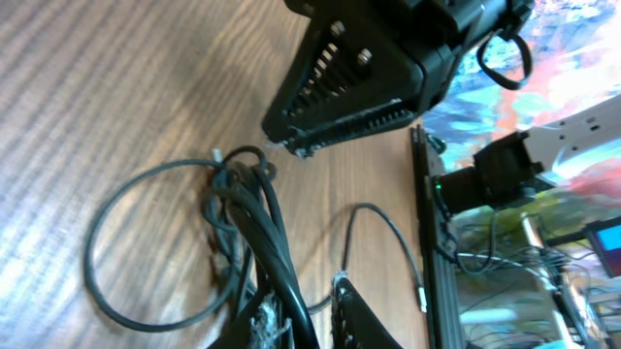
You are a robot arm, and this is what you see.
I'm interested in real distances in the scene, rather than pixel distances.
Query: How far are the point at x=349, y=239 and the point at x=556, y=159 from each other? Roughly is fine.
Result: 26 cm.
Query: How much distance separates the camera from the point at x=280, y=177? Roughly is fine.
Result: 28 cm.
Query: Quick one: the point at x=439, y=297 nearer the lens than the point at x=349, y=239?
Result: No.
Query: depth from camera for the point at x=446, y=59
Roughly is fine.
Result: 14 cm.
